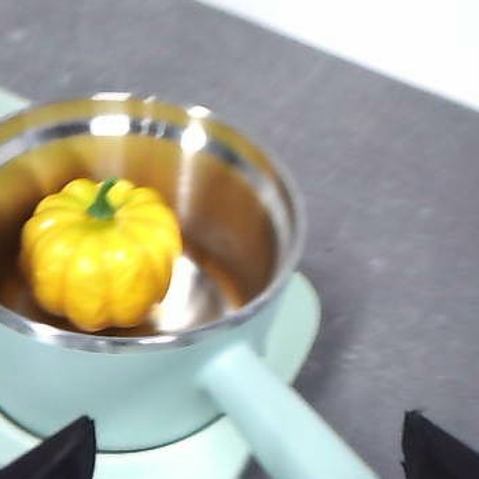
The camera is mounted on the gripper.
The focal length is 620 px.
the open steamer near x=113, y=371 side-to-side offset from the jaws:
Left 52 millimetres
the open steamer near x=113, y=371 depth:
235 millimetres
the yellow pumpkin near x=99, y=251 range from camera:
298 millimetres
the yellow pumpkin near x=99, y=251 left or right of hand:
Left
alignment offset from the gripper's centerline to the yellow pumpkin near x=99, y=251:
Left 72 millimetres; down 20 millimetres
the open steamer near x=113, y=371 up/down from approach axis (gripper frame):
Down 43 millimetres
